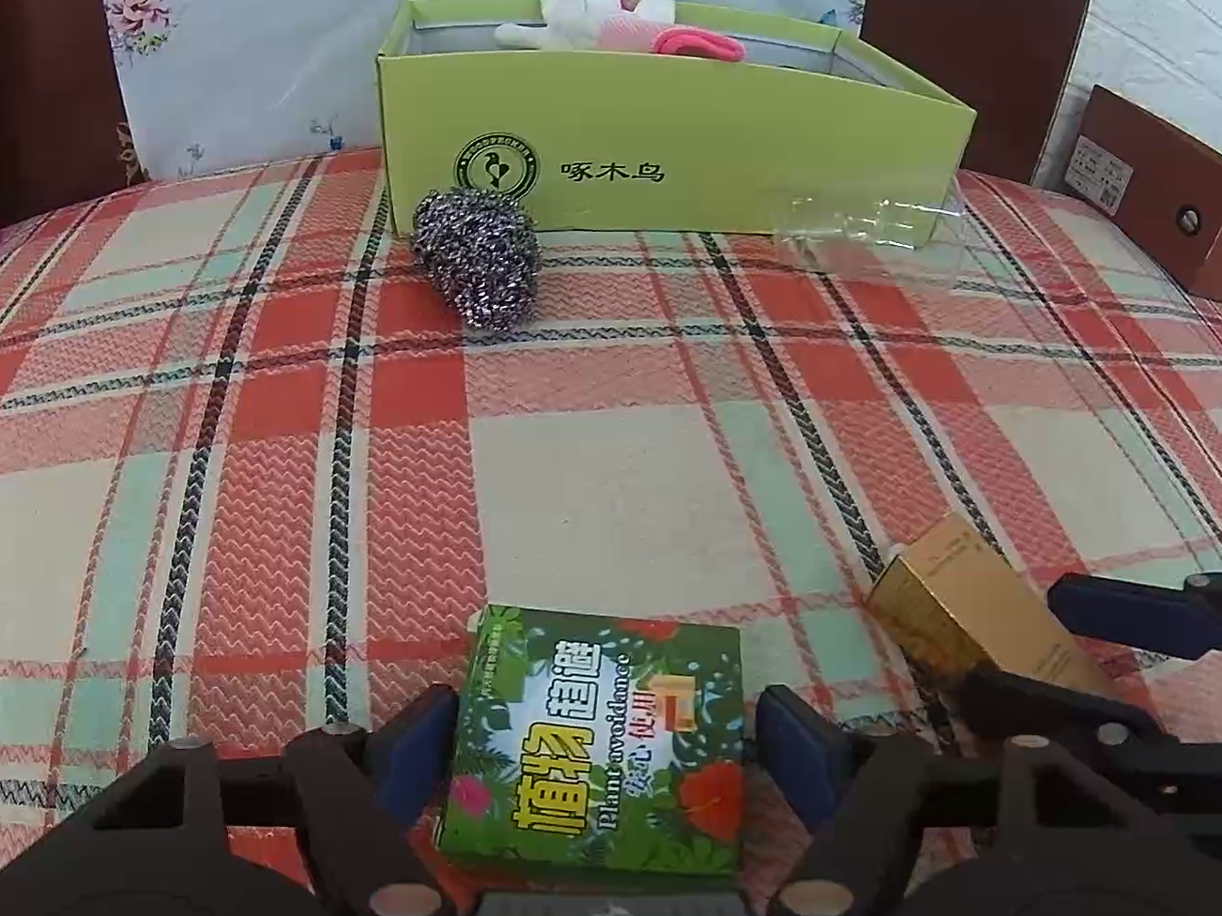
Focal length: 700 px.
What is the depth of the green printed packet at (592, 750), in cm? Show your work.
Physical size ≈ 5.8 cm
Edges: (454, 737), (740, 764)
Size in the image = √((740 − 454)² + (764 − 737)²) = 287 px
Distance = focal length × physical size ÷ size in the image = 700 × 5.8 ÷ 287 = 14.1 cm
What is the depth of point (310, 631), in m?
0.170
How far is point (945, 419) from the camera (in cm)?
24.7
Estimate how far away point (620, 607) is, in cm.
18.4
